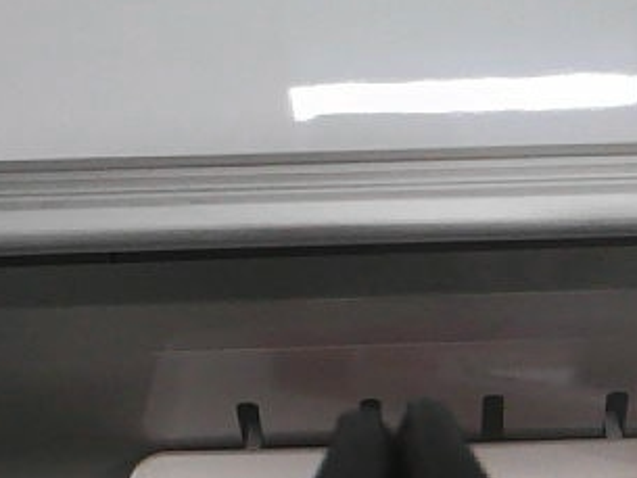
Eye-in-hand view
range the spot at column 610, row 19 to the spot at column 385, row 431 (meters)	0.15
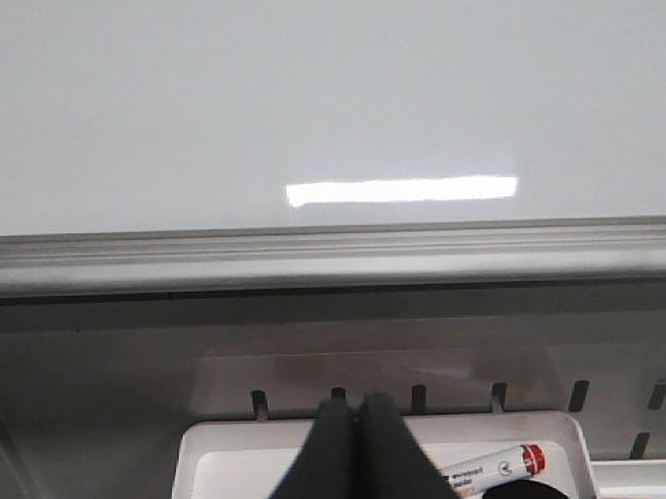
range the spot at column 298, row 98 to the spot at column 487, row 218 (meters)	0.08
